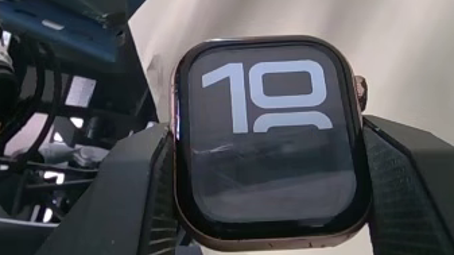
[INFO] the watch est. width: 3.3 centimetres.
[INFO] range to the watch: 9.4 centimetres.
